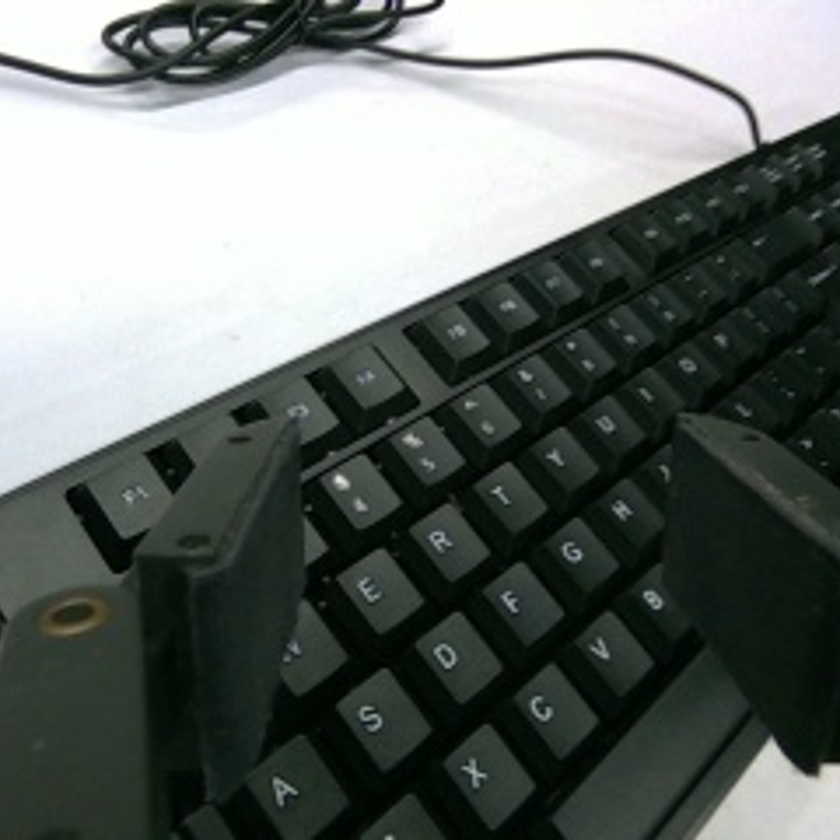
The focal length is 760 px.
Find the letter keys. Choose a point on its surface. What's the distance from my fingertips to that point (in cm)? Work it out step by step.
Where the fingertips would meet: pixel (491, 471), depth ≈ 11.4 cm
Letter keys: pixel (505, 491), depth ≈ 16.7 cm
Forward = object depth − fingertip depth = 16.7 − 11.4 = 5.3 cm
Right of the fingertips ≈ 0.8 cm
Down from the fingertips ≈ 0.8 cm
Straight-line distance = √(forward² + right² + down²) = √(5.3² + 0.8² + 0.8²) = 5.4 cm
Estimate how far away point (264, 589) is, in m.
0.082
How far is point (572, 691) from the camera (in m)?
0.148
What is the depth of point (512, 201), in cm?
26.2
